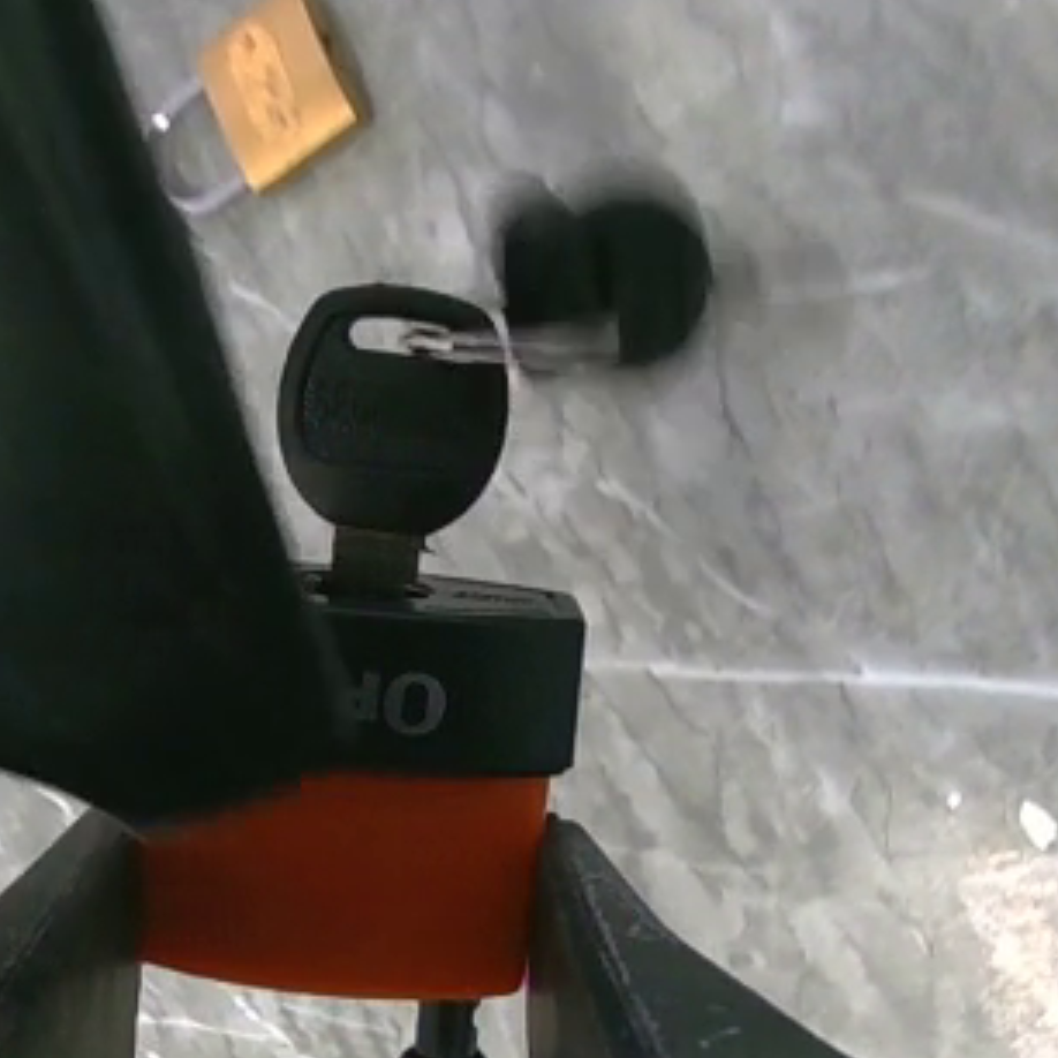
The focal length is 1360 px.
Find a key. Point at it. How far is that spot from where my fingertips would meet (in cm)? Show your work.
Where the fingertips would meet: pixel (353, 851), depth ≈ 14.9 cm
Key: pixel (392, 437), depth ≈ 13.2 cm
Ahead = object depth - fingertip depth = 13.2 - 14.9 = -1.7 cm
Right of the fingertips ≈ 0.4 cm
Down from the fingertips ≈ -4.2 cm
Straight-line distance = √(ahead² + right² + down²) = √((-1.7)² + 0.4² + (-4.2)²) = 4.5 cm
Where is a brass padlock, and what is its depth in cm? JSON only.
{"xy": [267, 77], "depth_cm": 30.3}
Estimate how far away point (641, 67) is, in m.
0.27
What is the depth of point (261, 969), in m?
0.14
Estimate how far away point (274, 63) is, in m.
0.30
